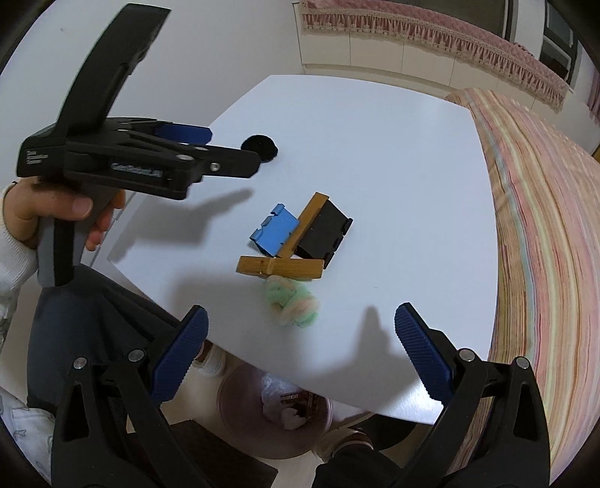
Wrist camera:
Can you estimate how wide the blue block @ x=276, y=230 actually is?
0.020 meters
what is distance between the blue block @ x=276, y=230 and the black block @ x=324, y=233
0.032 meters
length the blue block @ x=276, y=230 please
0.034 meters
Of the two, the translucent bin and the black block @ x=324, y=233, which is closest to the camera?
the black block
